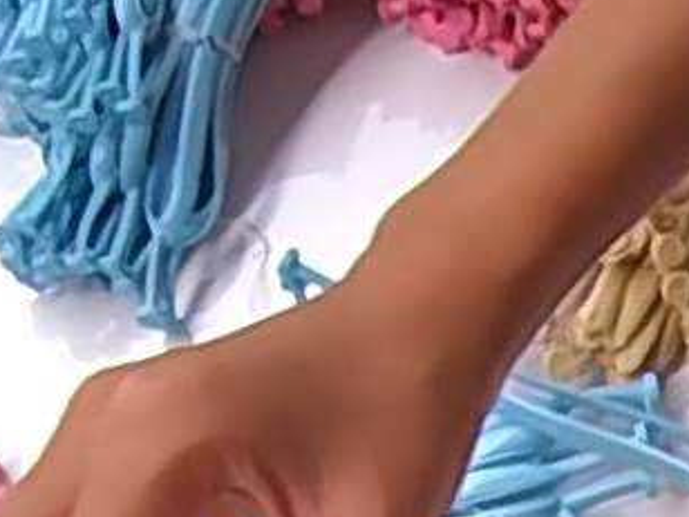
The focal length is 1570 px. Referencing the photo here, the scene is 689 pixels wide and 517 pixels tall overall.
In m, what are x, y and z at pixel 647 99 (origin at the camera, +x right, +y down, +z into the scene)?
(0.061, -0.032, 0.311)

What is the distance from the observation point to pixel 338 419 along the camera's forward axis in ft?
0.90

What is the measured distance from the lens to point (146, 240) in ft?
2.08

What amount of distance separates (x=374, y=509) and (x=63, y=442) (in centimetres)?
5.4

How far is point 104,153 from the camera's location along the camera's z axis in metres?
0.62

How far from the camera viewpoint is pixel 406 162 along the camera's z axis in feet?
2.71

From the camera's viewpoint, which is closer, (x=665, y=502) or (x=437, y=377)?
(x=437, y=377)

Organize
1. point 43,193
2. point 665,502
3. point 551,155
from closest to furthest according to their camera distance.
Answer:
point 551,155
point 665,502
point 43,193

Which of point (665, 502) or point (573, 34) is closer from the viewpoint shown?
point (573, 34)

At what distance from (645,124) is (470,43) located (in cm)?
38.2

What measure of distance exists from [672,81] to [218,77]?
35.1 centimetres

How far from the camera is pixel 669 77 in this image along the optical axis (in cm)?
31.2

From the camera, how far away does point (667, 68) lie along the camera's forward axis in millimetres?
311

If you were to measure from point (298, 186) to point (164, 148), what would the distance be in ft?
0.53

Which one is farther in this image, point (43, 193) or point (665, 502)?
point (43, 193)

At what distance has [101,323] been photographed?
0.65 meters

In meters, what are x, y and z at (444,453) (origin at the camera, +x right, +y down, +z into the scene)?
(0.018, 0.034, 0.278)

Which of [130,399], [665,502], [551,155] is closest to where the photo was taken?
[130,399]

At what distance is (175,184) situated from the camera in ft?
2.05

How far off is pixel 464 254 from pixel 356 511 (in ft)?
0.20

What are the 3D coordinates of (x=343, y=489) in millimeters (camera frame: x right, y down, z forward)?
(0, 38, 267)

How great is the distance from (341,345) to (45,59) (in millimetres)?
361

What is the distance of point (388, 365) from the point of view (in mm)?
286
